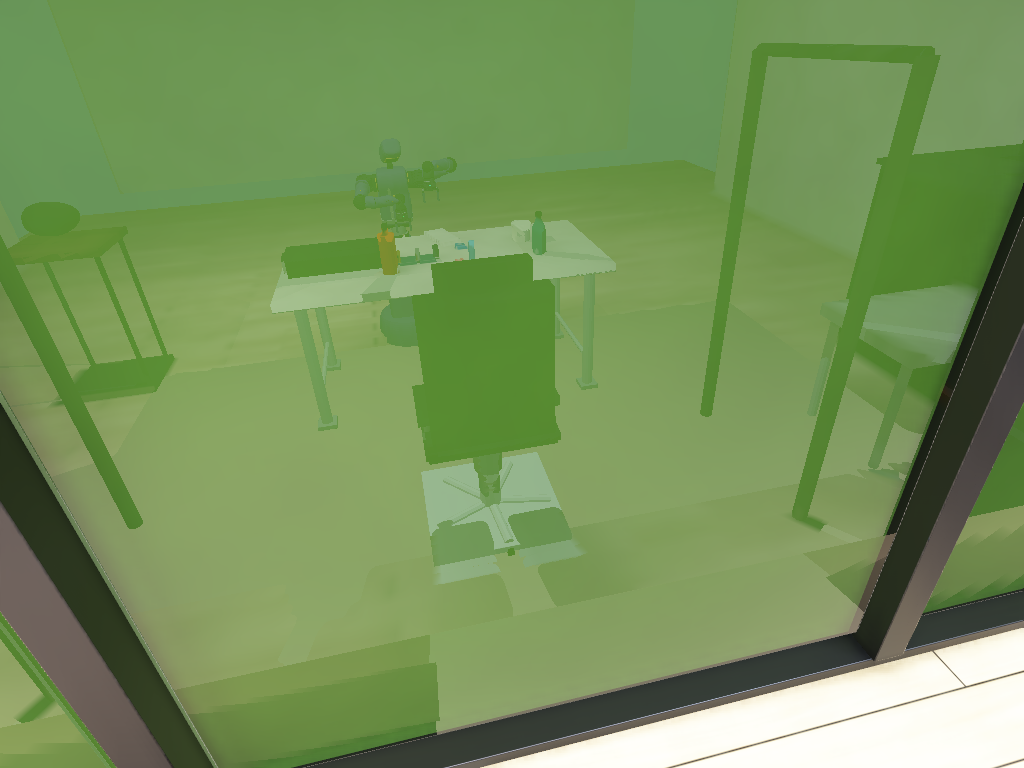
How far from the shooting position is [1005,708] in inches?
32.88

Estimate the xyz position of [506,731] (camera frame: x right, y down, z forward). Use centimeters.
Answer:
(-0.8, 48.2, 81.9)

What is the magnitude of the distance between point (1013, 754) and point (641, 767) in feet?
1.616

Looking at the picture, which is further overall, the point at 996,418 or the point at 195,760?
the point at 195,760

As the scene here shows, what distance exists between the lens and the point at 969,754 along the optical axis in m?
0.786

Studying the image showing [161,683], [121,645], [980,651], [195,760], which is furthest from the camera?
[980,651]

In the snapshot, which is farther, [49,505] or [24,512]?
[49,505]

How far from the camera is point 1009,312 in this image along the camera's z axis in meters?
0.607

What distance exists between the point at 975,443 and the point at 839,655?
1.342 feet

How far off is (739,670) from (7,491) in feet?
2.989

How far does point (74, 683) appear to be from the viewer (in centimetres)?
55.9

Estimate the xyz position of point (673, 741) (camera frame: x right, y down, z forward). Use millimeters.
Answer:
(223, 494, 817)

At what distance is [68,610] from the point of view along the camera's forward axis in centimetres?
51.5

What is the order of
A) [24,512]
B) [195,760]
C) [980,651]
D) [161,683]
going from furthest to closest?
[980,651] > [195,760] > [161,683] > [24,512]

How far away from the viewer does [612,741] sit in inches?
32.30

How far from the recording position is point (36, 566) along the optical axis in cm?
48.6

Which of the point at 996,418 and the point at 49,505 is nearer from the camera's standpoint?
the point at 49,505

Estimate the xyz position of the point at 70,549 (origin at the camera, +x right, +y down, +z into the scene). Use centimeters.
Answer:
(-39.5, 14.8, 52.9)

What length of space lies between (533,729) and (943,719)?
57.4 centimetres

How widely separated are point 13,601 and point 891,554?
0.997 m

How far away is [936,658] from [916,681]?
6.2 cm

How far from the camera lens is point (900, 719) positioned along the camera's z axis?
0.829 m

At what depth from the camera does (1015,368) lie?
62.4 cm
